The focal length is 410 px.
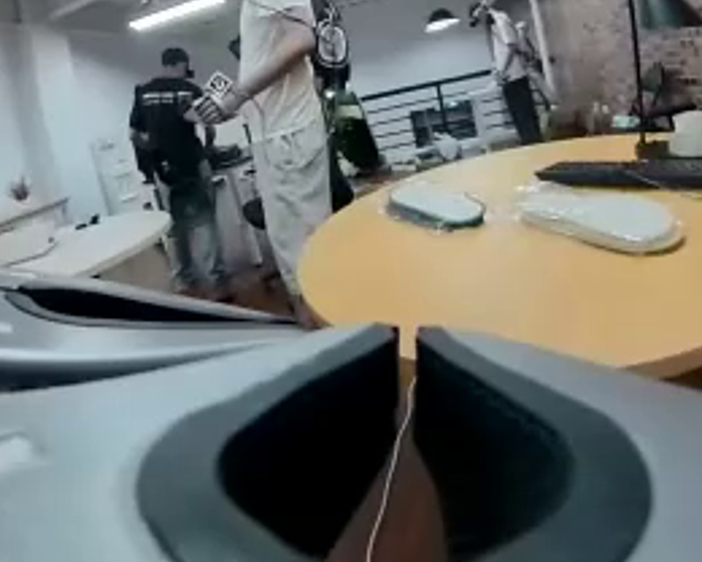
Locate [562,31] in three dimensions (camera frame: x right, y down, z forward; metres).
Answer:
(2.355, -2.608, 3.478)

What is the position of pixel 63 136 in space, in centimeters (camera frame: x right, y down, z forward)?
(-311.6, -128.1, 377.0)

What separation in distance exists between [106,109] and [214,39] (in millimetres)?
1611

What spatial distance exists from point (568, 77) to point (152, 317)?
16.253 ft

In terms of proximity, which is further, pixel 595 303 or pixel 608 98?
pixel 608 98

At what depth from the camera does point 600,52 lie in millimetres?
2822

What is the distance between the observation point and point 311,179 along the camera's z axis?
4.819 feet

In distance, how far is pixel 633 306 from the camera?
0.386 metres

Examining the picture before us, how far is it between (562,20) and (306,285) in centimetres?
450.1

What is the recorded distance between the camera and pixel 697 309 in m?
0.339

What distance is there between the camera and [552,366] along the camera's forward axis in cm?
8.9

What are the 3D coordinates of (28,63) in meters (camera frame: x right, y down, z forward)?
(-3.420, -1.875, 3.253)

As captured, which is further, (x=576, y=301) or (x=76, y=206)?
(x=76, y=206)

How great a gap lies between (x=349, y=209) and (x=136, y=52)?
194.56 inches

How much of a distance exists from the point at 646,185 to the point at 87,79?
5.329 m

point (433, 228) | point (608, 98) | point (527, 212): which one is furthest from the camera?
point (608, 98)

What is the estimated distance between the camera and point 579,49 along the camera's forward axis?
128.52 inches

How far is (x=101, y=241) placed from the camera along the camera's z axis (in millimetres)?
1280

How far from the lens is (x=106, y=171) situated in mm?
4319

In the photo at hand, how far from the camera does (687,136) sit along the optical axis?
637 mm

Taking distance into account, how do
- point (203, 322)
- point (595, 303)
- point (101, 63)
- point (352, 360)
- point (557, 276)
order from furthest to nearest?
1. point (101, 63)
2. point (557, 276)
3. point (595, 303)
4. point (203, 322)
5. point (352, 360)

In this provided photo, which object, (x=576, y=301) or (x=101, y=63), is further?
(x=101, y=63)

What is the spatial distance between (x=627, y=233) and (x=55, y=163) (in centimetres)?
483.3
